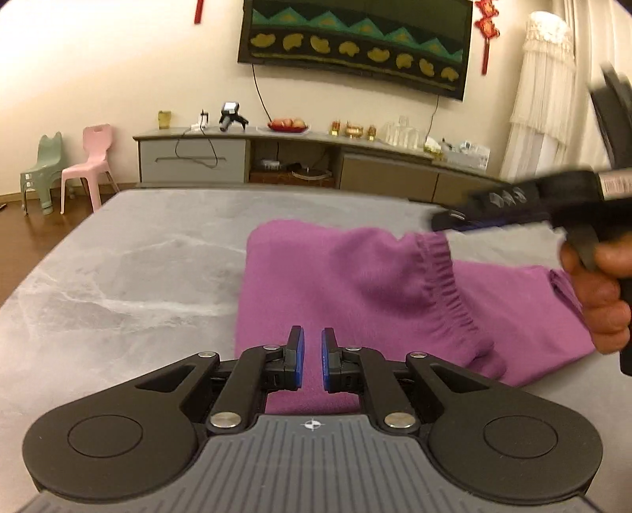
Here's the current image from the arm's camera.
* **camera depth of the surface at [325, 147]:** 5.5 feet
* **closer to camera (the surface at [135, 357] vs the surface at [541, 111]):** the surface at [135, 357]
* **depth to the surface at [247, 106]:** 5.2 feet
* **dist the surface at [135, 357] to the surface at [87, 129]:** 6.8 feet
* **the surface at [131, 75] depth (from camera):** 4.3 feet
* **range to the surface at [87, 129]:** 4.6 feet
